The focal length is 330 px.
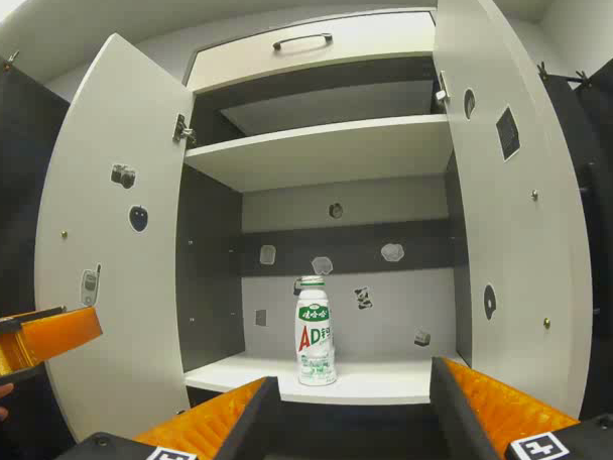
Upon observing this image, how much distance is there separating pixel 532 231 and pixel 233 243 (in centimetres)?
71.5

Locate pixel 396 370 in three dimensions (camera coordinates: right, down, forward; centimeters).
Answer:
(17.7, 32.6, 58.0)

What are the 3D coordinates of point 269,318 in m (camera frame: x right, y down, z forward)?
(-0.101, 0.264, 0.825)

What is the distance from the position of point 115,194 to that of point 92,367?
0.272 m

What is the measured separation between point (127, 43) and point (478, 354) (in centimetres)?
74.4

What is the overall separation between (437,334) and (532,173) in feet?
2.000

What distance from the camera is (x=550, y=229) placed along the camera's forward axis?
0.169 meters

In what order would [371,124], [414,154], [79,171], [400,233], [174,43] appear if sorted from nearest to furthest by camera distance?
[79,171]
[371,124]
[414,154]
[400,233]
[174,43]

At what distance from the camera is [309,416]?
830 millimetres

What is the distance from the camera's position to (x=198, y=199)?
2.144 feet

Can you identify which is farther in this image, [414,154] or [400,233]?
[400,233]

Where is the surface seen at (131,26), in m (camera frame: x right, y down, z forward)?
(-1.334, -1.661, 1.646)

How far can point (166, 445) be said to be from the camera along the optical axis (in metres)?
0.077

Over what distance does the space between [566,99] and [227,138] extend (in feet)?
3.964

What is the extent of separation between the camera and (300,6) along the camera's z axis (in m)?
1.622

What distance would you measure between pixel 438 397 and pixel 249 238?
77.5 centimetres

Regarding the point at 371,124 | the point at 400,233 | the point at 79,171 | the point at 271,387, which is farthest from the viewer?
the point at 400,233

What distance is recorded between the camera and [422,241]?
73.0 cm

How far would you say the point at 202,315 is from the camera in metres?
0.640

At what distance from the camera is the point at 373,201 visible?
0.784 metres

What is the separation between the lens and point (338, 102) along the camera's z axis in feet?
2.221

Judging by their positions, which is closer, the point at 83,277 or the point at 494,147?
the point at 494,147

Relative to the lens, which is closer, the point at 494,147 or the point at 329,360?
the point at 494,147
